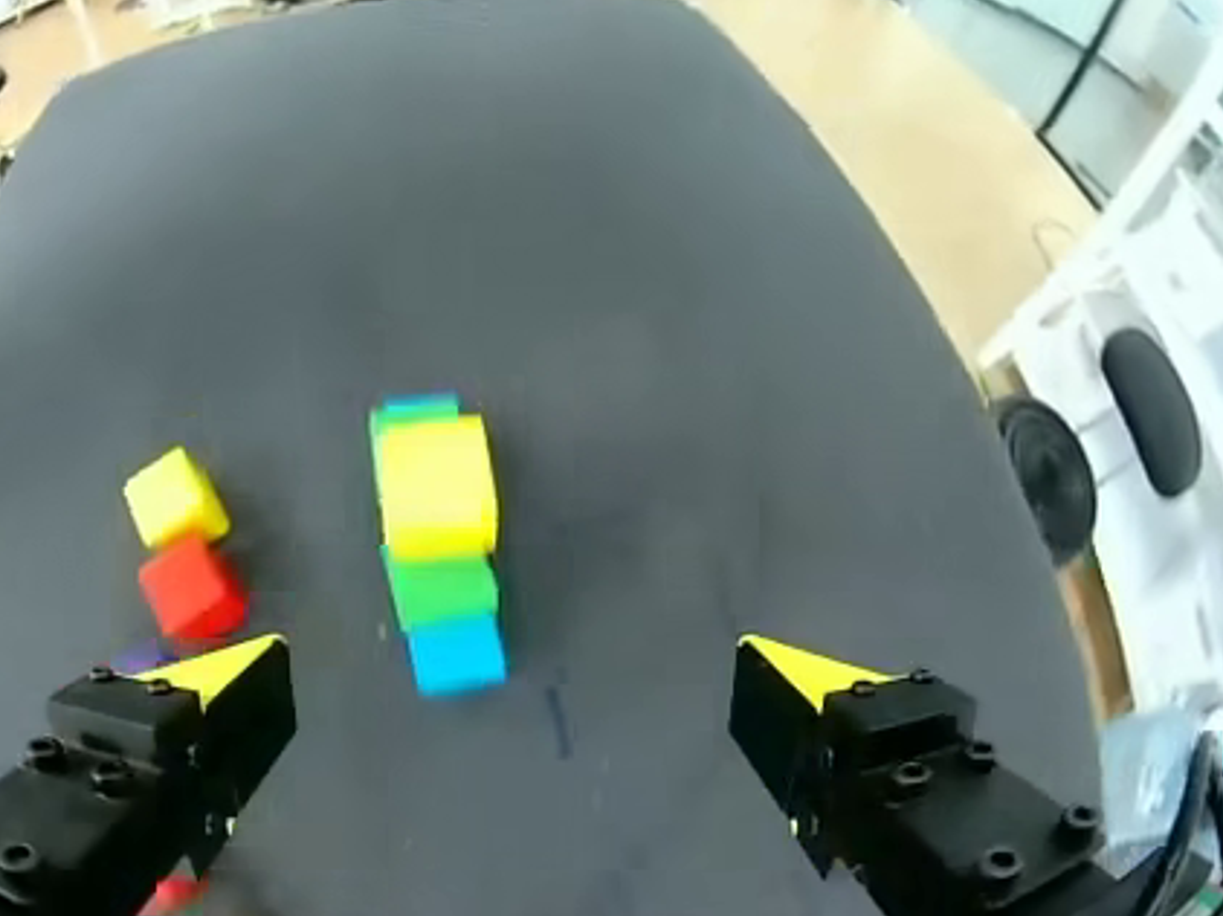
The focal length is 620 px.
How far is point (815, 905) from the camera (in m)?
0.179
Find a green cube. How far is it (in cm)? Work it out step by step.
Location: (441, 589)
Edges: (391, 591), (490, 569)
Size in pixels = √((490 - 391)² + (591 - 569)²) = 101 px
Physical size ≈ 3.1 cm
Depth = focal length · physical size / size in pixels = 620 · 3.1 / 101 = 19.0 cm
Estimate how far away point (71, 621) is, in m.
0.210
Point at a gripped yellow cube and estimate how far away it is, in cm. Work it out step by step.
Location: (436, 465)
Edges: (432, 421), (443, 557)
Size in pixels = √((443 - 432)² + (557 - 421)²) = 136 px
Physical size ≈ 3.9 cm
Depth = focal length · physical size / size in pixels = 620 · 3.9 / 136 = 17.8 cm
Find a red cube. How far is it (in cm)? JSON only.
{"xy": [198, 598], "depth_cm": 19.7}
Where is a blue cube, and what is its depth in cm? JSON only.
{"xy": [453, 653], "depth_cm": 19.8}
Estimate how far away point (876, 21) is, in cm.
243.4
